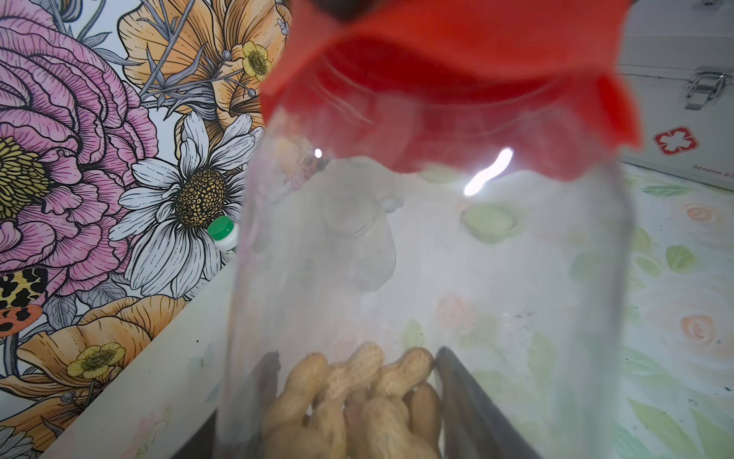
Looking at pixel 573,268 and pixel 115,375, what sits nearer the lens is pixel 573,268.
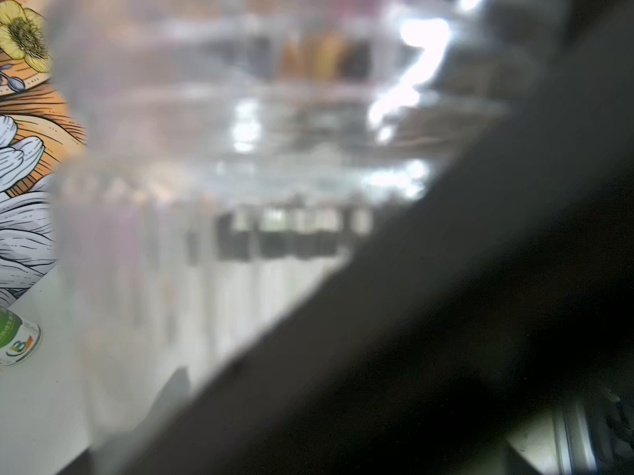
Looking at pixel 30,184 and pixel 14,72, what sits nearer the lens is pixel 14,72.
